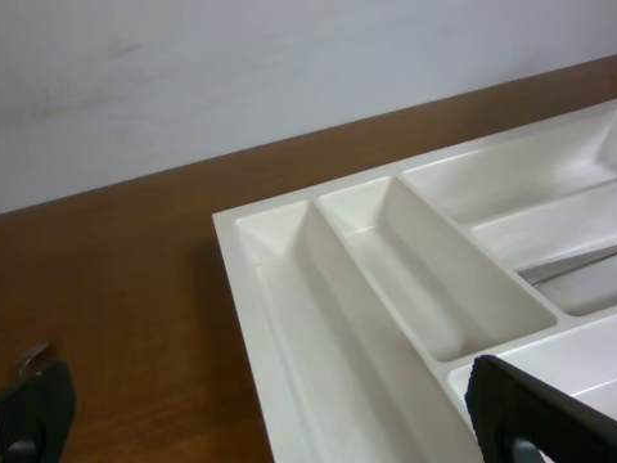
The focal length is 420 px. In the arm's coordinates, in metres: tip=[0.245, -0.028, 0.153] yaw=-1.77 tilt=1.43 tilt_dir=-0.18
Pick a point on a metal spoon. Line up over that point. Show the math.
Metal spoon: pixel (539, 274)
Going straight down, the gripper lands: below the image
Offset right in the image: about 0.179 m
Offset up in the image: about 0.183 m
Image right, in the arm's axes = (cos(yaw), sin(yaw)) = (cos(-1.77), sin(-1.77)) = (-0.198, -0.980)
Image up, in the arm's axes = (-sin(yaw), cos(yaw)) = (0.980, -0.198)
Move = offset right * image right + offset up * image up = 0.179 * (-0.198, -0.980) + 0.183 * (0.980, -0.198) = (0.144, -0.212) m
New position = tip + move = (0.245, -0.028) + (0.144, -0.212) = (0.389, -0.240) m
Distance to move = sqrt(0.144^2 + (-0.212)^2) = 0.256 m
Lined up before the move (within 0.02 m)? 0.256 >= 0.02, so no
